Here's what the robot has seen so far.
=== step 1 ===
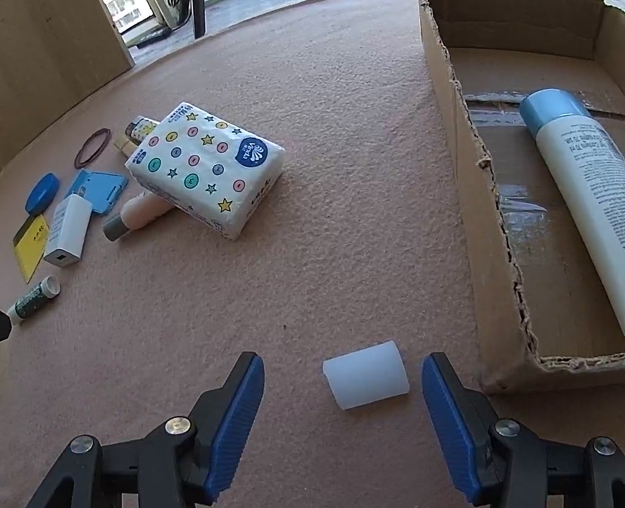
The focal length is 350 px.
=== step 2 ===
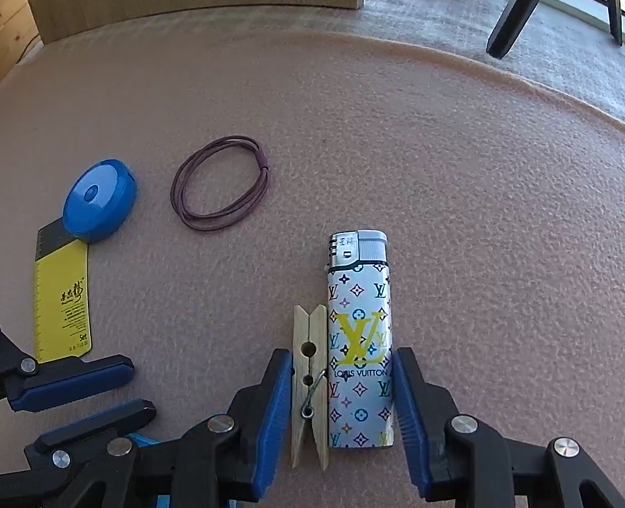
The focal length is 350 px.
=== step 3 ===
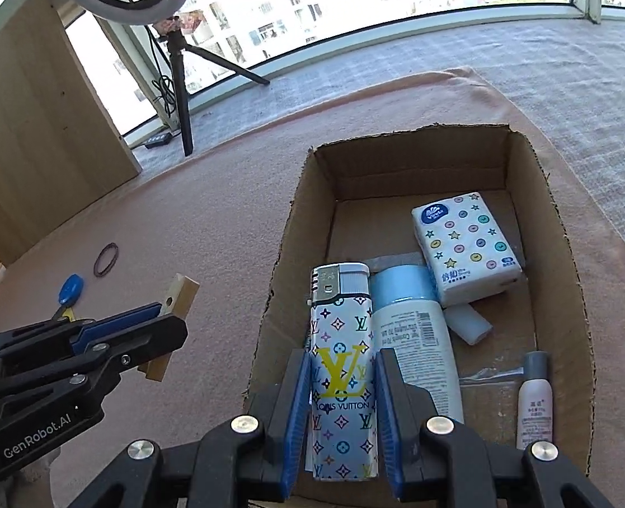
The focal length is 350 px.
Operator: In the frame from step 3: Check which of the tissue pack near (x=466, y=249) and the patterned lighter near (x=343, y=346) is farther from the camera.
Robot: the tissue pack
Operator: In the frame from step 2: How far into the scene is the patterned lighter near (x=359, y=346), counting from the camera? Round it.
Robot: 0.12 metres
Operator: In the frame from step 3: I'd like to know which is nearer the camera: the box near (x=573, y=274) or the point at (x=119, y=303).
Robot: the box near (x=573, y=274)
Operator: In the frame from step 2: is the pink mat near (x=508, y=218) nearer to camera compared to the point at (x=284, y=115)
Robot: yes
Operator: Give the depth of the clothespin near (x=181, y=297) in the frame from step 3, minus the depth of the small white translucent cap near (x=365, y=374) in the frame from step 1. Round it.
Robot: 0.05 metres
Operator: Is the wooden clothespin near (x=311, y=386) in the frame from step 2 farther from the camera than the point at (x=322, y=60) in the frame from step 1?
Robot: no
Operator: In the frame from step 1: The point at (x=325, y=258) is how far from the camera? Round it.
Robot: 0.17 metres
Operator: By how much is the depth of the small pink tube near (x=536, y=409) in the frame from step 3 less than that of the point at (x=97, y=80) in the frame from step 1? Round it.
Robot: 0.25 metres
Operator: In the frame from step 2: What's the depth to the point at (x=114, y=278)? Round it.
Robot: 0.16 metres
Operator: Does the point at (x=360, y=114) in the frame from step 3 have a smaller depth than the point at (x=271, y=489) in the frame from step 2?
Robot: no
